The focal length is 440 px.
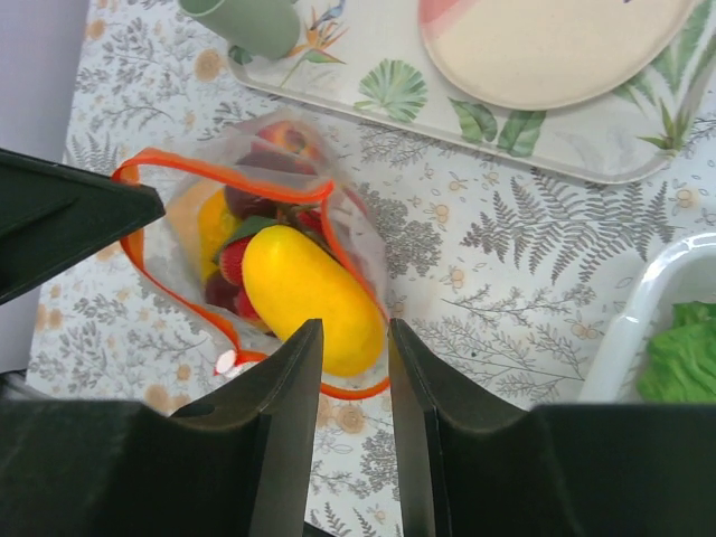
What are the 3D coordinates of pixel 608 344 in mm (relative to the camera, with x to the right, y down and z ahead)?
(141, 40, 247)

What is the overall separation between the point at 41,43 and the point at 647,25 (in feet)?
2.38

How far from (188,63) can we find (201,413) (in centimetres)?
56.7

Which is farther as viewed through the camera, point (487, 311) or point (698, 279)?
point (487, 311)

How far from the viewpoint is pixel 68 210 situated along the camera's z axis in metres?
0.19

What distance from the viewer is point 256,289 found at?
25.4 cm

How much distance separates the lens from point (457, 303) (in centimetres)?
38.6

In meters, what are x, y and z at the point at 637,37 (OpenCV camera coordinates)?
(0.209, -0.177, 0.326)

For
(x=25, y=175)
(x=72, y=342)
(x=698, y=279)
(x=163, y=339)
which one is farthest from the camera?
(x=72, y=342)

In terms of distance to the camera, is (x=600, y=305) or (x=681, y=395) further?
(x=600, y=305)

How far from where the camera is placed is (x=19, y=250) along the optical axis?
17.8cm

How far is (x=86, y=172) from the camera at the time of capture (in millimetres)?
190

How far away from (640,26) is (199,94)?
0.45 meters

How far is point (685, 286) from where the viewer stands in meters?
0.26

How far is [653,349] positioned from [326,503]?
1.051 ft

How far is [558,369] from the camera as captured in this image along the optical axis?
1.151ft

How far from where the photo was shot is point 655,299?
0.785 feet

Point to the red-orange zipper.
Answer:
(354, 392)

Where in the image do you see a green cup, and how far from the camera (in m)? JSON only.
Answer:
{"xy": [247, 22], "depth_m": 0.400}
